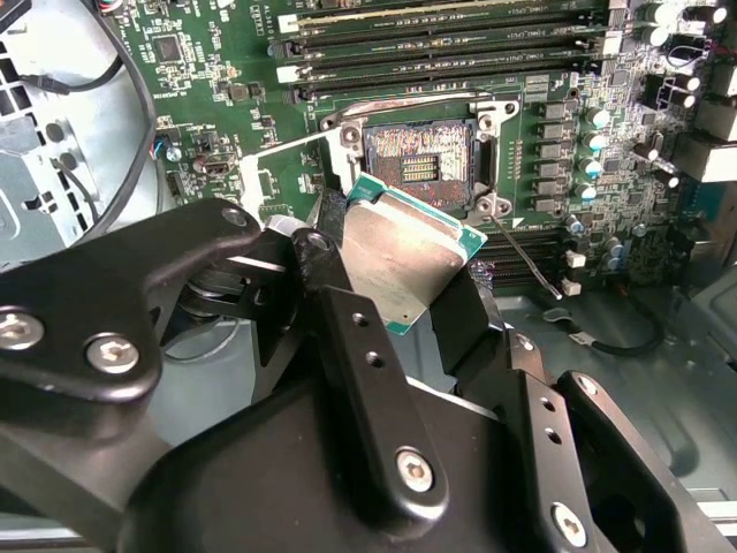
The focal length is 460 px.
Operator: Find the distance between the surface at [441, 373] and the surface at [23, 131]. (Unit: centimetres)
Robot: 22.1 centimetres.
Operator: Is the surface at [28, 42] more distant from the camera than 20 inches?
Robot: No.
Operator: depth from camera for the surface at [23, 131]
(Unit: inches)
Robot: 7.2 inches.
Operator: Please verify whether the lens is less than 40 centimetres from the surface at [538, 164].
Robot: Yes.
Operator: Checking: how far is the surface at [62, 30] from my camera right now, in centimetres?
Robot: 22.8 centimetres.
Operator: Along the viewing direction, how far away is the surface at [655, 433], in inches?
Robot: 8.0 inches.
